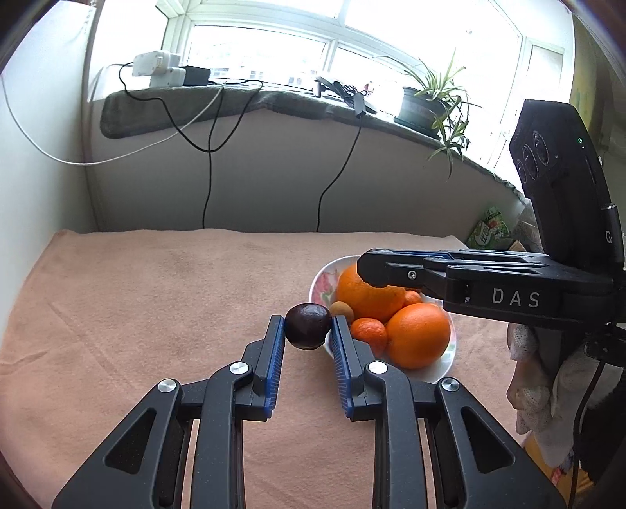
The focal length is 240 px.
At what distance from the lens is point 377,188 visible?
0.528m

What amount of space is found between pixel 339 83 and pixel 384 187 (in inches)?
10.49

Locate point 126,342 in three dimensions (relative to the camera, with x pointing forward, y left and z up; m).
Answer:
(0.170, 0.173, -0.078)

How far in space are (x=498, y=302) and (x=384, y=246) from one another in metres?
0.337

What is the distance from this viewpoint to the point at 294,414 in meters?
0.169

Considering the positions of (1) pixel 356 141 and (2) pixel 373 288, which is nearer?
(2) pixel 373 288

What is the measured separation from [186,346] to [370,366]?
180mm

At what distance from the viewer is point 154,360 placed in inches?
6.72

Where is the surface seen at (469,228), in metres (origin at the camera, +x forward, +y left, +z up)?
(0.774, -0.624, 0.123)

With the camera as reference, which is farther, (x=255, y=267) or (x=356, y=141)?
(x=356, y=141)

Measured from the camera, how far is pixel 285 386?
0.188 metres

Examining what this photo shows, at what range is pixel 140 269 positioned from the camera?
237 mm

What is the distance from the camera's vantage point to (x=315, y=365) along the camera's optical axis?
21.1cm

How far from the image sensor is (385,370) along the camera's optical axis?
0.076 metres

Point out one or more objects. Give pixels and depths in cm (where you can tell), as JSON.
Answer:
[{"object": "peach cloth", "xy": [157, 305], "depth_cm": 21.3}, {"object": "floral plate", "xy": [323, 279], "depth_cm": 26.1}, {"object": "dark plum", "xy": [307, 326], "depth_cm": 11.3}, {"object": "potted plant", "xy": [427, 106]}]

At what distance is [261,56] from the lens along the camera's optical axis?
0.830 meters

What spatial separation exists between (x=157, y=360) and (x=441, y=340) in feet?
0.848

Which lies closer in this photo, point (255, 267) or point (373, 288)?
point (373, 288)
